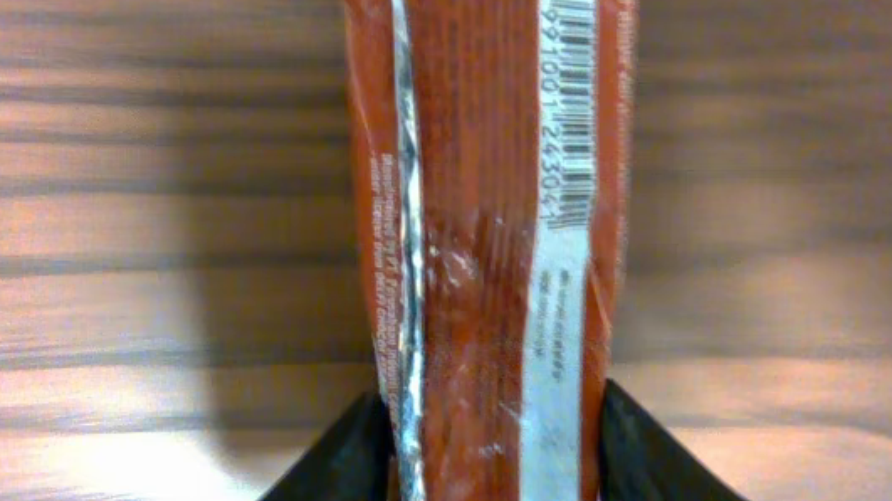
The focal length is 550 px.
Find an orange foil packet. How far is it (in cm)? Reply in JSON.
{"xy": [491, 15], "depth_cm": 7.2}
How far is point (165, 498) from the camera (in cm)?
9.5
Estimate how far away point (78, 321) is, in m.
0.088
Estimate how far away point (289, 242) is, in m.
0.092
